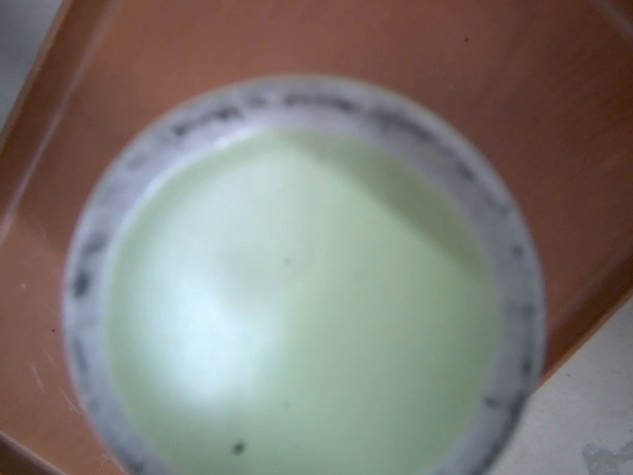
Determine the distance from point (532, 439) to point (524, 67). Measure in cm.
18.9 centimetres

What's the depth to point (532, 439), in cm?
14.8 centimetres

Could you check if point (23, 154) is closer to the camera than 30 centimetres?
yes

How far away from the viewer does point (594, 190) sit, in cm?
11.6 centimetres

How far back from the lens is point (175, 85), in cm?
12.8 centimetres

What's the straight distance from point (23, 154) over to point (276, 70), in cm?
12.8 centimetres

What's the depth to point (251, 82), in cm?
12.4 centimetres

